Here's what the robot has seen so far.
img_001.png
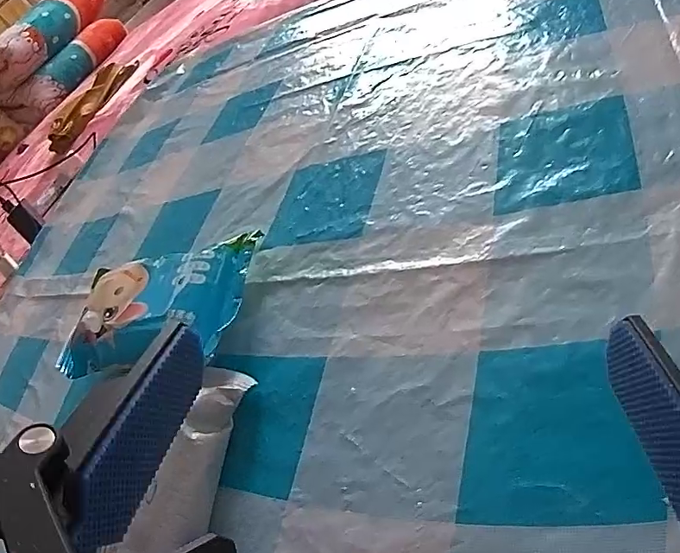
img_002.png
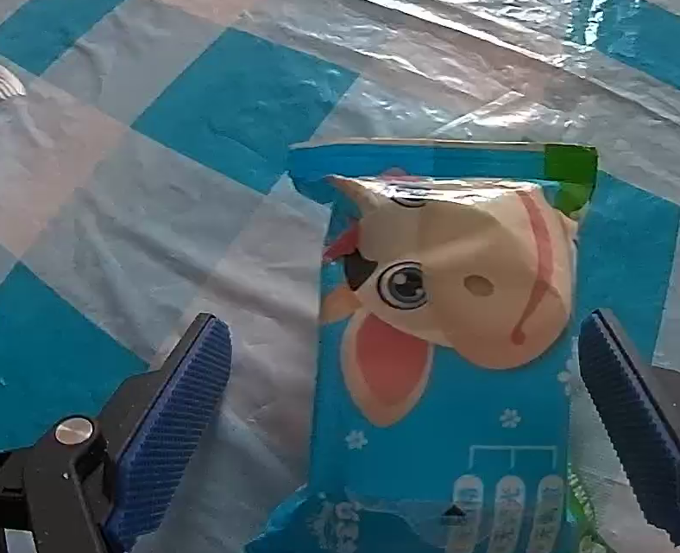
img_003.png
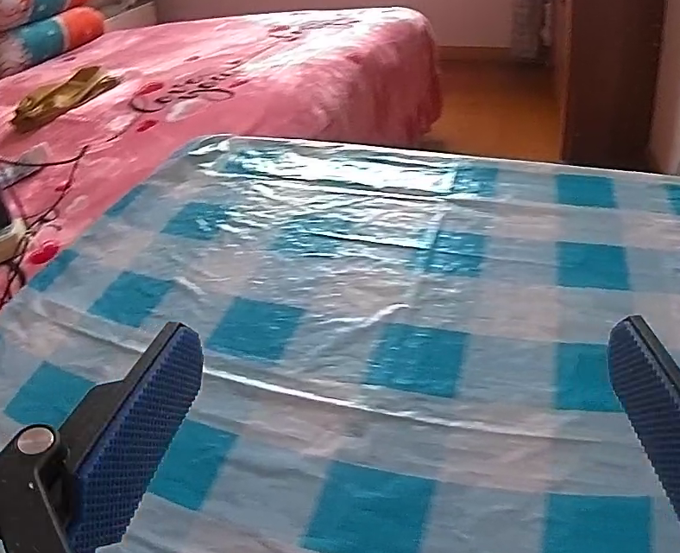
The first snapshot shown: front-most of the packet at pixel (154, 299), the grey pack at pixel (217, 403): The grey pack.
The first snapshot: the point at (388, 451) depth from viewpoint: 15.7 centimetres.
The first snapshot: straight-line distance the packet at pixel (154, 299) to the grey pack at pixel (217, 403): 5.8 centimetres.
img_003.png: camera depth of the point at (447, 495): 25.1 centimetres.
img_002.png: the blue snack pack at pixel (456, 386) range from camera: 8.9 centimetres.
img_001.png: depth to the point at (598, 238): 15.9 centimetres.
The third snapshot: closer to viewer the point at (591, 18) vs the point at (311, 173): The point at (311, 173).
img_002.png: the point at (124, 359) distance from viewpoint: 12.6 centimetres.
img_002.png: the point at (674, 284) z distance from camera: 12.8 centimetres.
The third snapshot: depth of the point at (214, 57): 133.8 centimetres.
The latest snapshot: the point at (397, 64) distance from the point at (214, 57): 50.9 centimetres.
